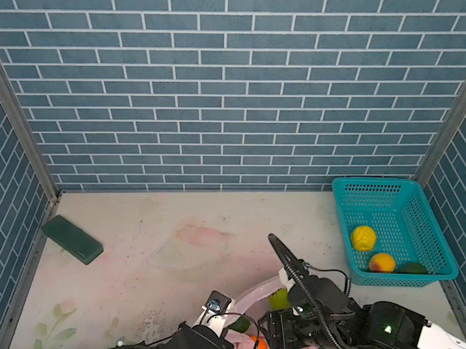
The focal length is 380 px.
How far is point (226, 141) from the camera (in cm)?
112.7
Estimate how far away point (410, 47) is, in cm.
91.8
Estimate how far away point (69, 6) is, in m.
0.843
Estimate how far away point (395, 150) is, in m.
1.153
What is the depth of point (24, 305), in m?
0.978
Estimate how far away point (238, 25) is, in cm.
87.1
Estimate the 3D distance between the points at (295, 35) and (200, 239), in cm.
59.1
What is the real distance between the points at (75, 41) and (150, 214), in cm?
51.3
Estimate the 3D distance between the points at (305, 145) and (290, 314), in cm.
65.7
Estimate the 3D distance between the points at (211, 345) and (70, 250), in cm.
71.8
